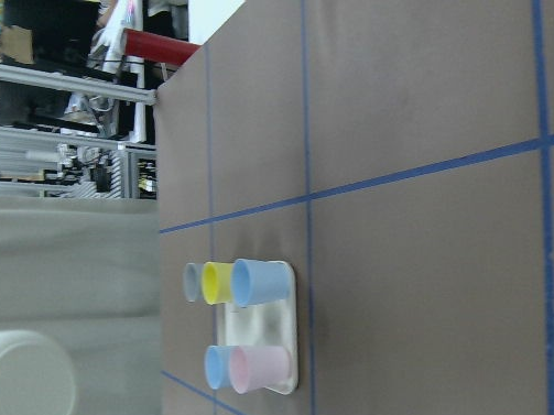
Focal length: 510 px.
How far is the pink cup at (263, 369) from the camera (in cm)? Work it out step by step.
Physical size ≈ 10.0 cm
Edges: (229, 369), (290, 369)
Apparent size = 290 − 229 = 61 px
Depth = focal length × physical size / apparent size = 510 × 10.0 / 61 = 83.6 cm
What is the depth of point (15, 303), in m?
1.767
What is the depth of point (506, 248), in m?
0.495
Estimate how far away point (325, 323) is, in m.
0.758
